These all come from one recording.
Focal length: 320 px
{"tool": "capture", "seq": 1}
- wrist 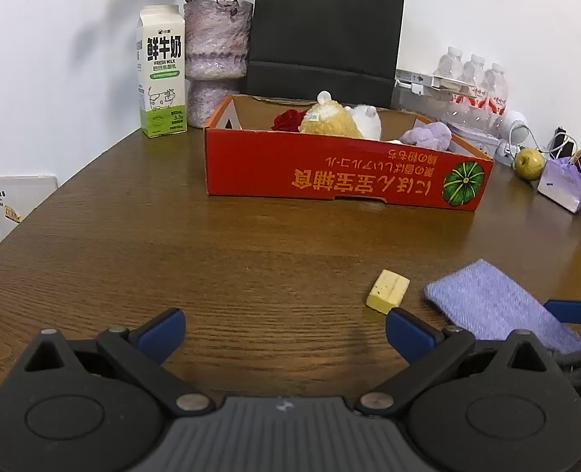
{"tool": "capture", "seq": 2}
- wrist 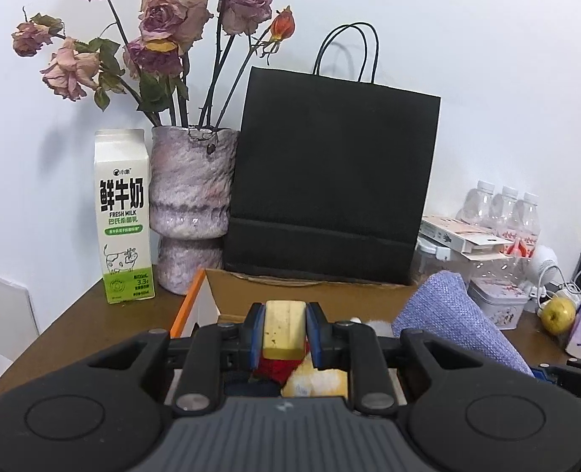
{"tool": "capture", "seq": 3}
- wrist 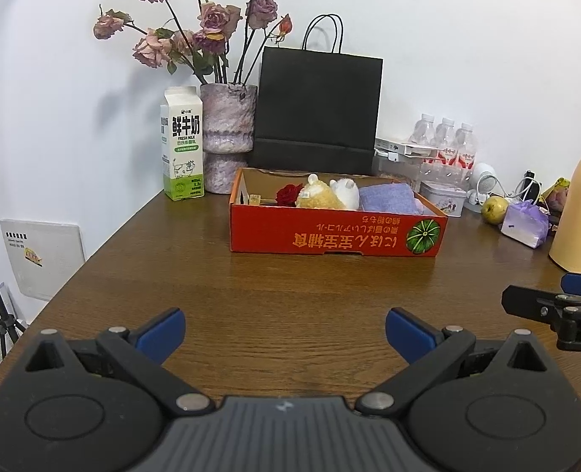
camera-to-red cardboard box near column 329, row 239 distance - 440 mm.
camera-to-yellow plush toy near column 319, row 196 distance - 432 mm.
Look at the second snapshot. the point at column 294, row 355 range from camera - 130 mm.
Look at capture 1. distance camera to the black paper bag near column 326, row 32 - 447 mm.
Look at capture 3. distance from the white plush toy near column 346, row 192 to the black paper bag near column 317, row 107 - 233 mm.
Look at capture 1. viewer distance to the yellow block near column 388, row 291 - 201 mm.
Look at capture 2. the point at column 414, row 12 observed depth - 406 mm.
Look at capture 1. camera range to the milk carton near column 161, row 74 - 435 mm.
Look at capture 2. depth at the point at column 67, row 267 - 565 mm.
